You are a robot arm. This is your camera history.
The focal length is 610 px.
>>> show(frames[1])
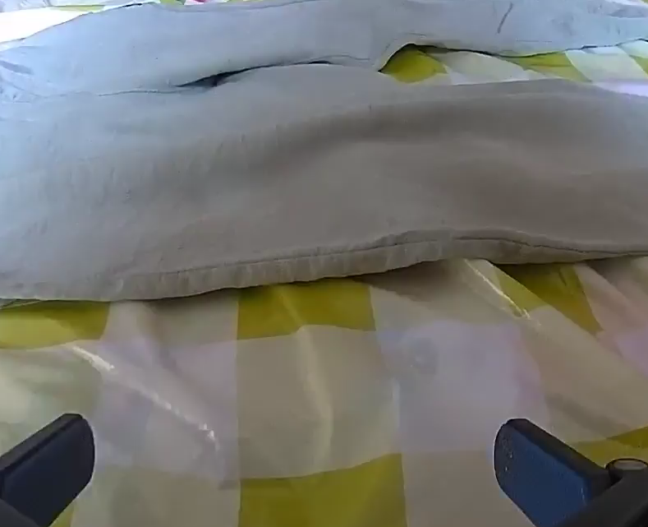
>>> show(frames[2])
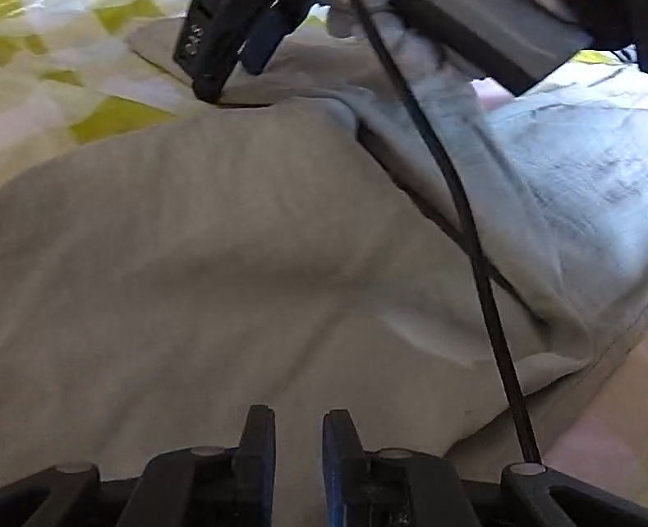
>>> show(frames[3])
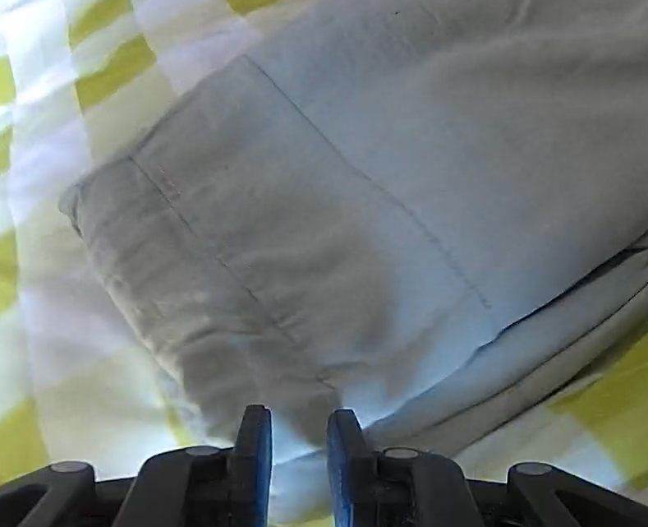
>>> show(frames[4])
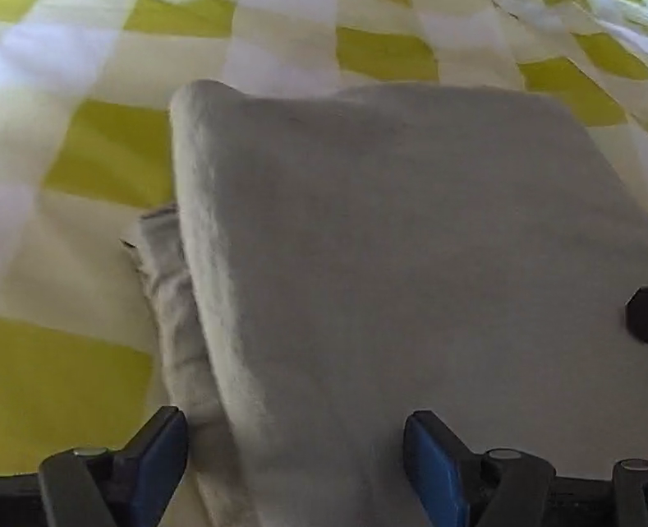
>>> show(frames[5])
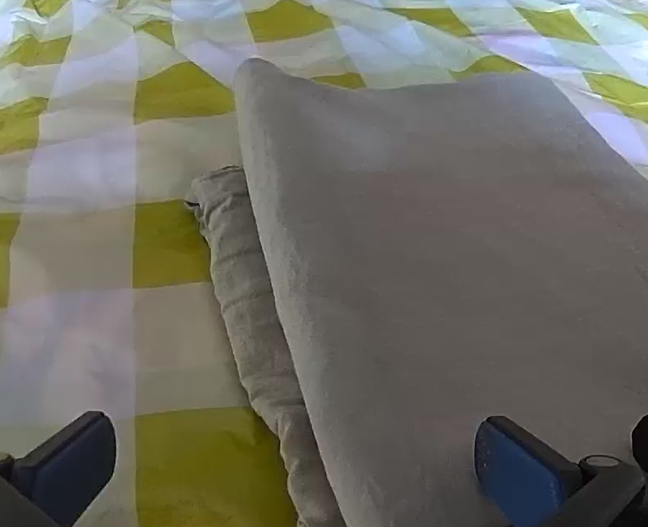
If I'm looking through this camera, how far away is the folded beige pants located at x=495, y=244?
231 mm.
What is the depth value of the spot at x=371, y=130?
269 mm.
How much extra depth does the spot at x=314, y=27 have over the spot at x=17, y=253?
158 mm.
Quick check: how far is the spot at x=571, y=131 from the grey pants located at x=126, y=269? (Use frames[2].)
302 mm.
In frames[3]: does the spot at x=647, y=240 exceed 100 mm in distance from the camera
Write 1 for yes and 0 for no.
1
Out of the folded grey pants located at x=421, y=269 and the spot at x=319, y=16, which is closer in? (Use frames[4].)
The folded grey pants located at x=421, y=269.
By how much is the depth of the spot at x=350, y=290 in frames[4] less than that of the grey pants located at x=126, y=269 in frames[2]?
50 mm.
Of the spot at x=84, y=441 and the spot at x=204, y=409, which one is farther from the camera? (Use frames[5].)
The spot at x=204, y=409.
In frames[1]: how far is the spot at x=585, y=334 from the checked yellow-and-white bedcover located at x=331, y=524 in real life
118 mm.
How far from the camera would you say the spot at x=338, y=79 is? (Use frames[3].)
239 mm.
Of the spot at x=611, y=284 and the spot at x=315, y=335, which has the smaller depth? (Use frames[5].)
The spot at x=315, y=335.
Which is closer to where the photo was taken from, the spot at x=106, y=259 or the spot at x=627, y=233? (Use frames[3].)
The spot at x=627, y=233.
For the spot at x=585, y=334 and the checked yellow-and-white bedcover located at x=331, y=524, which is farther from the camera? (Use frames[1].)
The spot at x=585, y=334.
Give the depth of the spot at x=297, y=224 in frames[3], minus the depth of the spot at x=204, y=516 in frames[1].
33 mm.
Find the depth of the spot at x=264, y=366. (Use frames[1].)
224 mm.
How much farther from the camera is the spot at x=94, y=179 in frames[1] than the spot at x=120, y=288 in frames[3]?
82 mm.
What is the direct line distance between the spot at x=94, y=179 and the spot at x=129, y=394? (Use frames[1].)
134 mm.
